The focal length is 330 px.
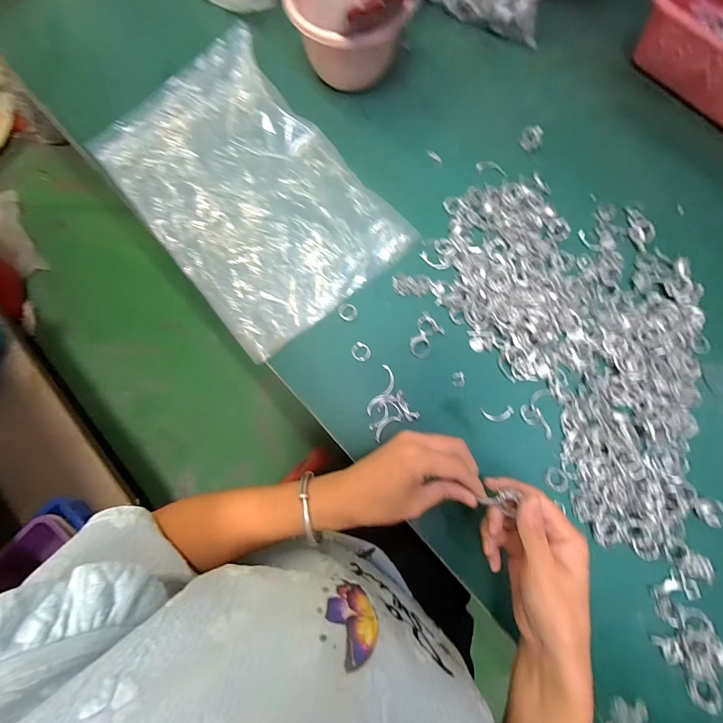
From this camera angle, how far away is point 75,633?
0.529ft

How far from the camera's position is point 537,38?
485 millimetres

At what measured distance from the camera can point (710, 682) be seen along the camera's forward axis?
323 millimetres

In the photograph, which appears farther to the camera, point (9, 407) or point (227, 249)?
point (9, 407)

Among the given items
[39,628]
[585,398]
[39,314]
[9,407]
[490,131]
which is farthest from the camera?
[39,314]

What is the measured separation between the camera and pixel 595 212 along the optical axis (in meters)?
0.426

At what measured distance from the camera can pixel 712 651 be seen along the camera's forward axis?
323 millimetres

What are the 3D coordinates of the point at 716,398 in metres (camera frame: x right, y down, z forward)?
(0.412, 0.043, 0.382)

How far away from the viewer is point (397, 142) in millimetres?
439

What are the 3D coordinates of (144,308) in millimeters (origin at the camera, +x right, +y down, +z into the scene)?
(-754, -183, 1142)

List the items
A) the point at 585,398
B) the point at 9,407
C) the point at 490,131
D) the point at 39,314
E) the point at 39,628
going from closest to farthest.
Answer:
1. the point at 39,628
2. the point at 585,398
3. the point at 490,131
4. the point at 9,407
5. the point at 39,314

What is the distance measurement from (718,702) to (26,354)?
141.3 centimetres

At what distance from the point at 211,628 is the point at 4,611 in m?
0.093

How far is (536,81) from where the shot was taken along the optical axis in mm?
457

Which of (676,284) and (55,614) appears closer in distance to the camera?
(55,614)

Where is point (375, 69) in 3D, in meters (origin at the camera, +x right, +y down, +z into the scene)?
(0.018, -0.380, 0.428)

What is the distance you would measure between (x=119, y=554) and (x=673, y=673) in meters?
0.526

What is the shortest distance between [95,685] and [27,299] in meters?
1.415

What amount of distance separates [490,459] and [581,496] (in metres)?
0.101

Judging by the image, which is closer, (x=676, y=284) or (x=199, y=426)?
(x=676, y=284)

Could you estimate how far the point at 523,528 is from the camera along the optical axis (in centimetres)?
25.0

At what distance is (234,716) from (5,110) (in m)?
1.777

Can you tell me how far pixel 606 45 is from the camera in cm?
47.3
